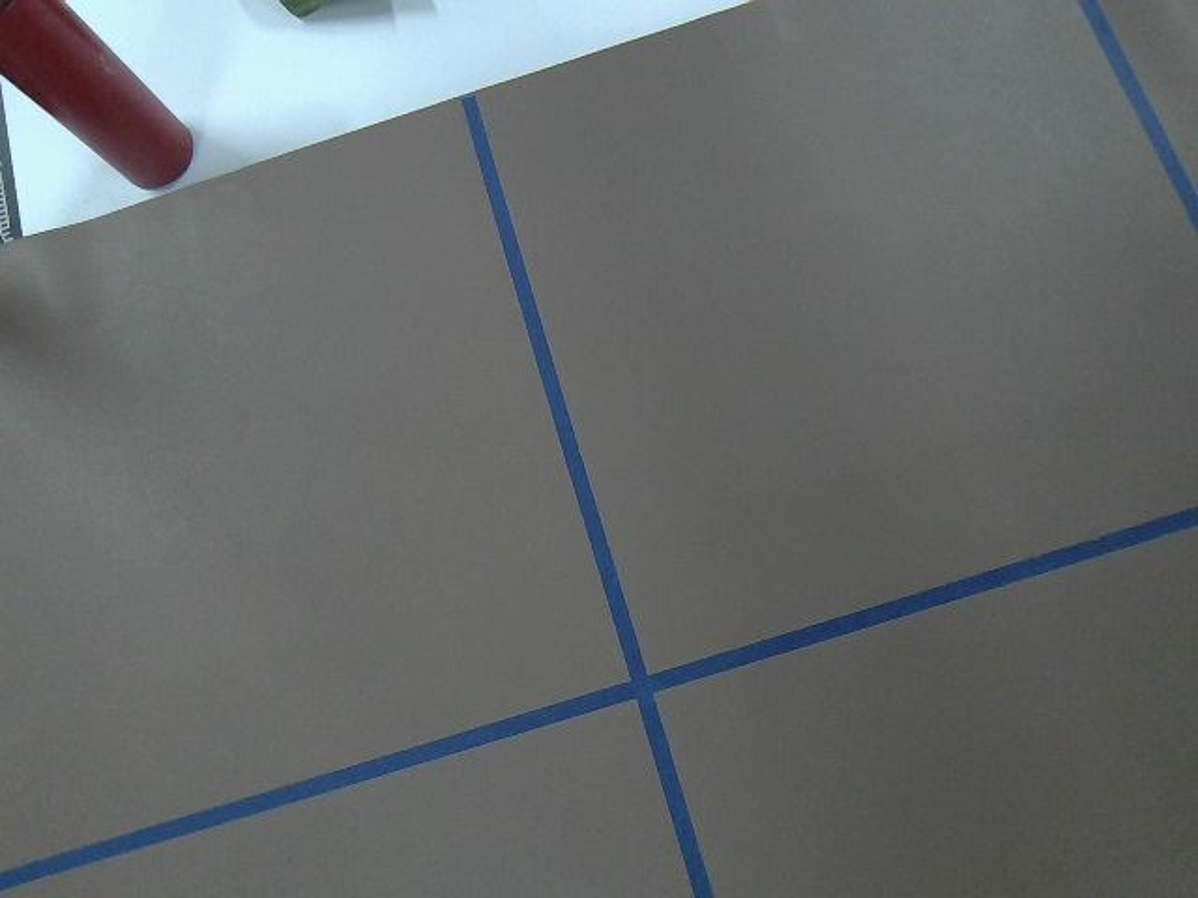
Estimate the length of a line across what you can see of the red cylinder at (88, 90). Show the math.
Actual span ≈ 6.0 cm
Opposite edges: (59, 120), (118, 61)
Span in the image = sqrt((118 - 59)^2 + (120 - 61)^2) = 83 px
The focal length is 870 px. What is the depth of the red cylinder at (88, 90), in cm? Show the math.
Distance from the camera = focal length * actual span / span in the image = 870 * 6.0 / 83 = 62.9 cm
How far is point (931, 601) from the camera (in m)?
0.489
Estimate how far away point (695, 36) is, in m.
0.578
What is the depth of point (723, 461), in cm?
51.7
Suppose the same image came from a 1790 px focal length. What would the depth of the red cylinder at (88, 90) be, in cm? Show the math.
Distance from the camera = focal length * actual span / span in the image = 1790 * 6.0 / 83 = 129.4 cm
